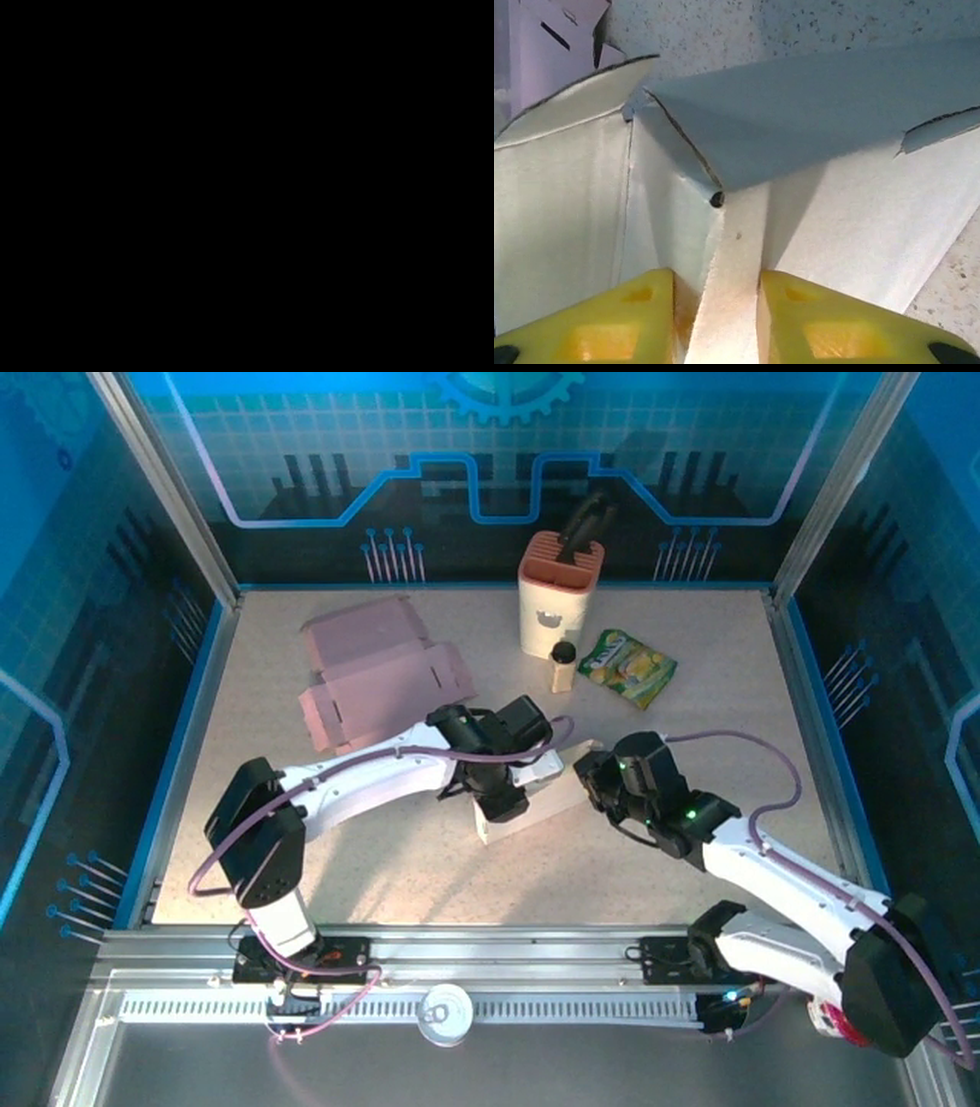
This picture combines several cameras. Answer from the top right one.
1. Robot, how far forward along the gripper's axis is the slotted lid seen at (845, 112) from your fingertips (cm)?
2 cm
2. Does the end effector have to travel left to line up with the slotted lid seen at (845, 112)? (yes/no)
no
